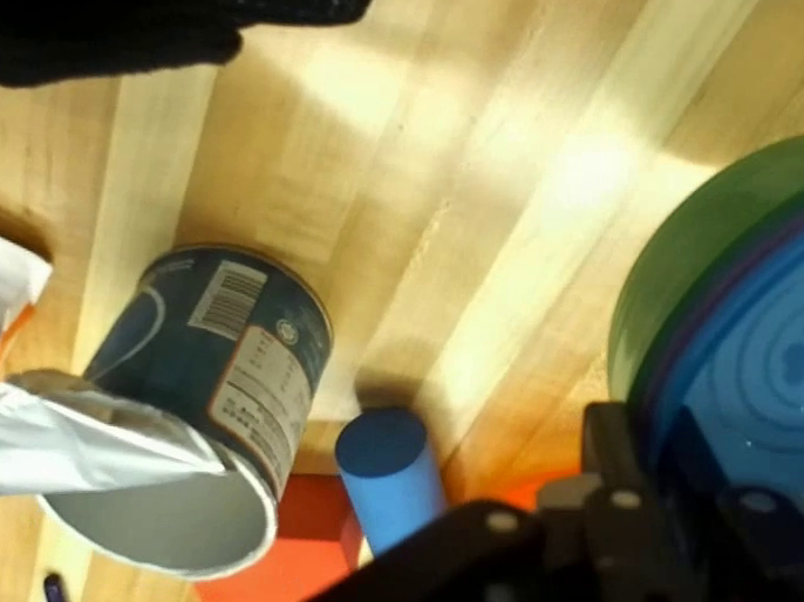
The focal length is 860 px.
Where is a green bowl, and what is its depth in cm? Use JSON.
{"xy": [735, 210], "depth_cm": 15.9}
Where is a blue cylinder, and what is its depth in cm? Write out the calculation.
Location: (390, 473)
Opposite edges: (346, 491), (435, 461)
Size in pixels = sqrt((435 - 346)^2 + (491 - 461)^2) = 94 px
Real size: about 3.7 cm
Depth = focal length * real size / size in pixels = 860 * 3.7 / 94 = 33.9 cm
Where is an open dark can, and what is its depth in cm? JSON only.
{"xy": [232, 358], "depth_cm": 27.4}
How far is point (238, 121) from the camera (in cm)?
27.8
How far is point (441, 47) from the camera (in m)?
0.255
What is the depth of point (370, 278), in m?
0.315
